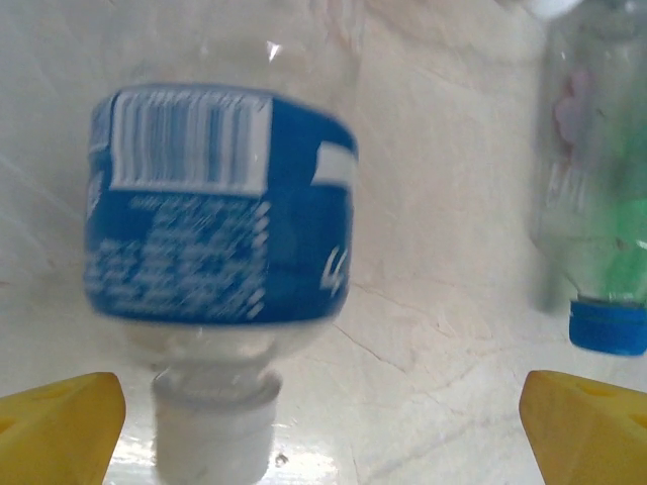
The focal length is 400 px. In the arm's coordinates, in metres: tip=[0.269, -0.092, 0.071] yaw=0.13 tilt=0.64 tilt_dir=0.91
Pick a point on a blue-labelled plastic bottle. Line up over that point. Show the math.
Blue-labelled plastic bottle: pixel (223, 149)
Going straight down, the gripper lands at: (248, 341)
Offset right in the image ≈ -0.026 m
Offset up in the image ≈ 0.052 m
Image right, in the arm's axes = (cos(yaw), sin(yaw)) = (cos(0.13), sin(0.13)) = (0.992, 0.130)
Image up, in the arm's axes = (-sin(yaw), cos(yaw)) = (-0.130, 0.992)
Move = offset right · image right + offset up · image up = -0.026 · (0.992, 0.130) + 0.052 · (-0.130, 0.992) = (-0.033, 0.048) m
Goal = tip + move = (0.269, -0.092) + (-0.033, 0.048) = (0.236, -0.044) m
Length of the move = √((-0.033)² + 0.048²) = 0.058 m
Lined up to begin with (within 0.02 m)? 0.058 ≥ 0.02, so no
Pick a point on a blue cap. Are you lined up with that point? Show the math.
Blue cap: pixel (603, 327)
Going straight down, the gripper lands at: (248, 341)
Offset right in the image ≈ 0.152 m
Offset up in the image ≈ -0.005 m, ignoring height (the point only appears above the landing spot because of the viewpoint)
Image right, in the arm's axes = (cos(yaw), sin(yaw)) = (cos(0.13), sin(0.13)) = (0.992, 0.130)
Image up, in the arm's axes = (-sin(yaw), cos(yaw)) = (-0.130, 0.992)
Move = offset right · image right + offset up · image up = 0.152 · (0.992, 0.130) + (-0.005) · (-0.130, 0.992) = (0.151, 0.015) m
Goal = tip + move = (0.269, -0.092) + (0.151, 0.015) = (0.420, -0.077) m
Length of the move = √(0.151² + 0.015²) = 0.152 m
Lined up (within 0.02 m)? 0.152 ≥ 0.02, so no
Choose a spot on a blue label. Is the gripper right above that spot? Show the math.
Blue label: pixel (218, 224)
Going straight down, the gripper lands at: (248, 341)
Offset right in the image ≈ -0.027 m
Offset up in the image ≈ 0.039 m
Image right, in the arm's axes = (cos(yaw), sin(yaw)) = (cos(0.13), sin(0.13)) = (0.992, 0.130)
Image up, in the arm's axes = (-sin(yaw), cos(yaw)) = (-0.130, 0.992)
Move = offset right · image right + offset up · image up = -0.027 · (0.992, 0.130) + 0.039 · (-0.130, 0.992) = (-0.032, 0.035) m
Goal = tip + move = (0.269, -0.092) + (-0.032, 0.035) = (0.237, -0.057) m
Length of the move = √((-0.032)² + 0.035²) = 0.047 m
Lined up (within 0.02 m)? 0.047 ≥ 0.02, so no
